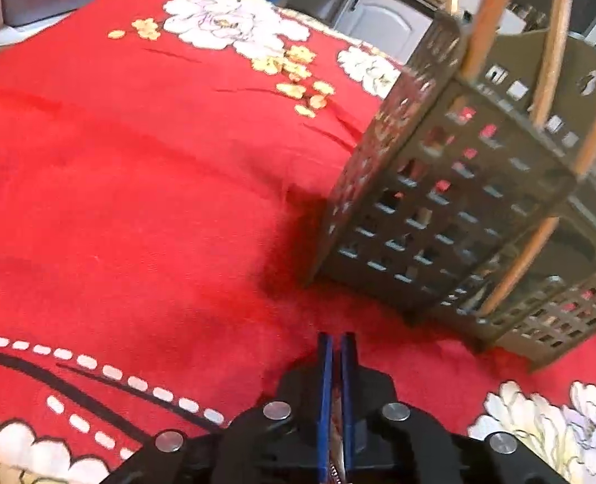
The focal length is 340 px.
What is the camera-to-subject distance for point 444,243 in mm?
126

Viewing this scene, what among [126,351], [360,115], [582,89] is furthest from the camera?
[360,115]

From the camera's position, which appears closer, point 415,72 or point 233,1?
point 415,72

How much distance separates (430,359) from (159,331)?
117 mm

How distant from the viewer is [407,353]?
0.141 meters

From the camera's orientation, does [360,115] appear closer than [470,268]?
No

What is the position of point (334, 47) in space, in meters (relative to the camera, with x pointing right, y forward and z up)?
(0.038, 0.361, 0.233)

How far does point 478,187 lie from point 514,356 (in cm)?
12.9

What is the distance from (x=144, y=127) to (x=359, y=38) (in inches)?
65.43

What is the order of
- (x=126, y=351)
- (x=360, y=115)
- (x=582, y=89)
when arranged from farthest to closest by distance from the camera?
(x=360, y=115)
(x=582, y=89)
(x=126, y=351)

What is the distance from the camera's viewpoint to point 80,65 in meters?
0.185

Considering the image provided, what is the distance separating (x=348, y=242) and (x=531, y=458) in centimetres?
10.5

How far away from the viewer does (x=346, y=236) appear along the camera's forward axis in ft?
0.446

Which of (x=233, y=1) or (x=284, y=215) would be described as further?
(x=233, y=1)

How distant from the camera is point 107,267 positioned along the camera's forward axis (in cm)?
11.3

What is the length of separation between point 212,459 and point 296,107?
236mm

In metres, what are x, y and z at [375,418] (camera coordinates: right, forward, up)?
(0.018, 0.073, -0.042)

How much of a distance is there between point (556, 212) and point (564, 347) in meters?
0.119

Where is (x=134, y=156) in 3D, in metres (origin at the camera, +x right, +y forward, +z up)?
(-0.080, 0.151, 0.042)

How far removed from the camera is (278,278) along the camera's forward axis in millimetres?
142

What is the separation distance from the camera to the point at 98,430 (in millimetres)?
79

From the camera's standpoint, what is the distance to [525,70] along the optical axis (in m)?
0.126

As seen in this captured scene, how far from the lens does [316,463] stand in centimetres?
6.2
